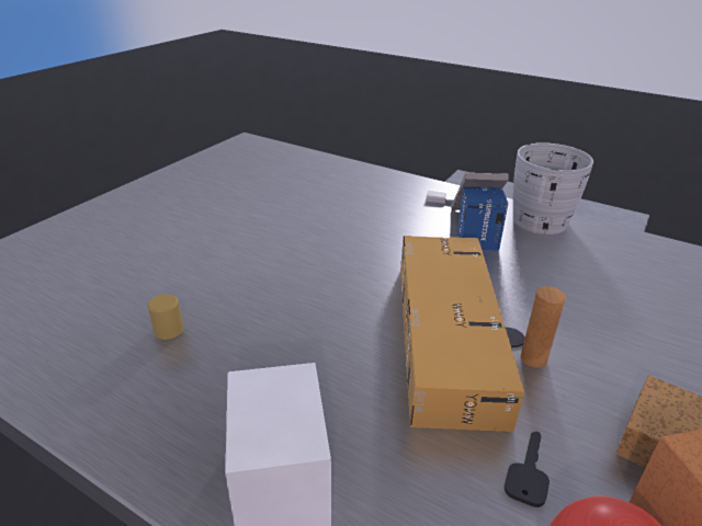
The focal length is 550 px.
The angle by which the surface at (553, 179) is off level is 88 degrees.
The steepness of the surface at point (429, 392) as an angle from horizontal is 88 degrees.
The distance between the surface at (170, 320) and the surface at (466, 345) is 244 mm.
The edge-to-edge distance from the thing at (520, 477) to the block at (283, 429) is 113 mm.
